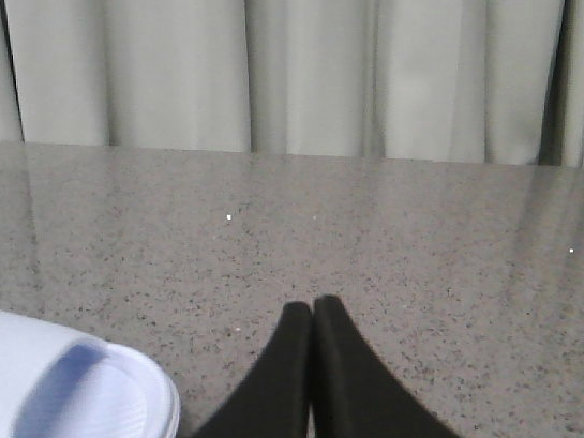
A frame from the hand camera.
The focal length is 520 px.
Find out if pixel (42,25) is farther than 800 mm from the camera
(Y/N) N
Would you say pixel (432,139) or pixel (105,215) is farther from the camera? I think pixel (432,139).
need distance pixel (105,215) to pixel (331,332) Straight line: 382 mm.
